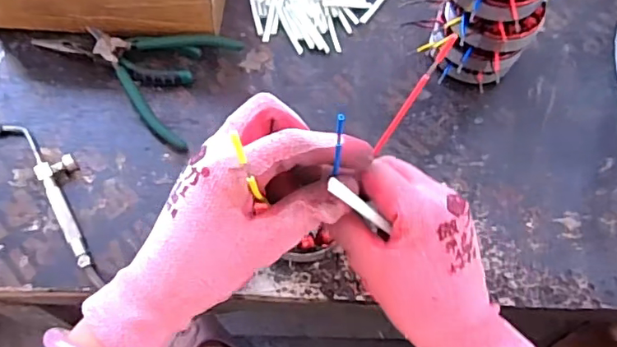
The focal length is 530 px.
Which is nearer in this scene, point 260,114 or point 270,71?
point 260,114

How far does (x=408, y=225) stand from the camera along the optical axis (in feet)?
0.914

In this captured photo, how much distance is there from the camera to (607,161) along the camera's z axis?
510 millimetres

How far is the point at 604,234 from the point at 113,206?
1.431 feet

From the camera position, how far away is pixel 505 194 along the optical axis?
0.491 m

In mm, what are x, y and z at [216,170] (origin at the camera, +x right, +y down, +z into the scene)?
(-44, -1, 258)

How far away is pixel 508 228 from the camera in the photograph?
47.4 centimetres

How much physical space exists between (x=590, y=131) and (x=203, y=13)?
399 mm

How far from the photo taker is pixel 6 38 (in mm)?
541

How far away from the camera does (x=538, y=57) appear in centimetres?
56.6

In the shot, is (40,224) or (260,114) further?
(40,224)

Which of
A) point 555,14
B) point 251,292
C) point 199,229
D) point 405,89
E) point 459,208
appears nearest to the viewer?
point 199,229

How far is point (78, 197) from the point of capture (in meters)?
0.463

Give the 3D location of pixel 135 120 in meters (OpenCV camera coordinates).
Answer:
(-0.164, -0.050, 0.504)

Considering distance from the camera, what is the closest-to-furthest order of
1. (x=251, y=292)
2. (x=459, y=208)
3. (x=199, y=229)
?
(x=199, y=229), (x=459, y=208), (x=251, y=292)

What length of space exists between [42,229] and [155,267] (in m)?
0.241

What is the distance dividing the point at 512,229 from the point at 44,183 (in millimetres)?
411

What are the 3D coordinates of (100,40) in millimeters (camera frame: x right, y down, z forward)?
(-198, -127, 509)

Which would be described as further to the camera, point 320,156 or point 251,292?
point 251,292

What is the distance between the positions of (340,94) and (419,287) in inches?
11.47

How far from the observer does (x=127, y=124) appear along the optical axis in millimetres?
502

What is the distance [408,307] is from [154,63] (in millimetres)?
370

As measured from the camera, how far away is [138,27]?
517 mm
